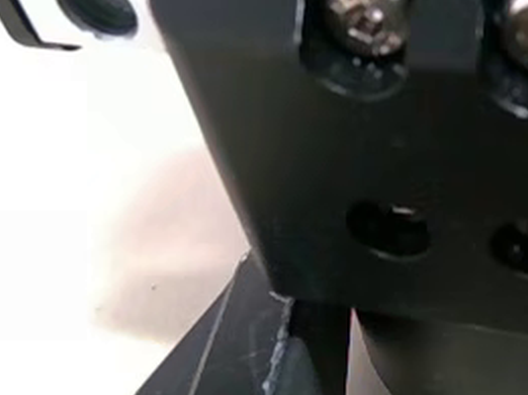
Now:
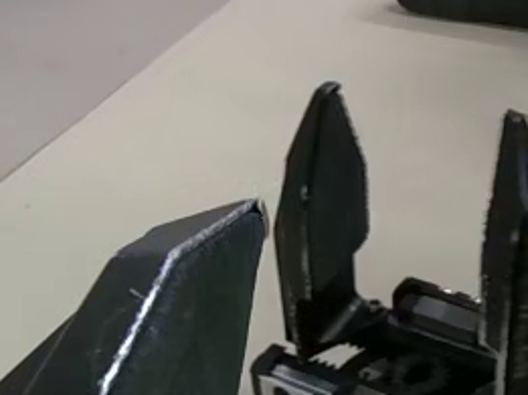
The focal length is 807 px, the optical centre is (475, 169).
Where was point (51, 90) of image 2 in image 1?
out of view
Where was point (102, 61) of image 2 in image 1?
out of view
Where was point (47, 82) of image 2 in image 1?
out of view
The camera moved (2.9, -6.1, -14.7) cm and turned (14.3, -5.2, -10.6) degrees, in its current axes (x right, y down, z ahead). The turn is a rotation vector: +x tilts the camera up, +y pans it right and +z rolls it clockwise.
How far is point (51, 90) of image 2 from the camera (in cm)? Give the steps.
In image 1: out of view, so can't triangulate
Depth by eye: about 45.2 cm
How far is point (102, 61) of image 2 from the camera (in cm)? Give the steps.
In image 1: out of view, so can't triangulate
Depth by eye: about 48.4 cm
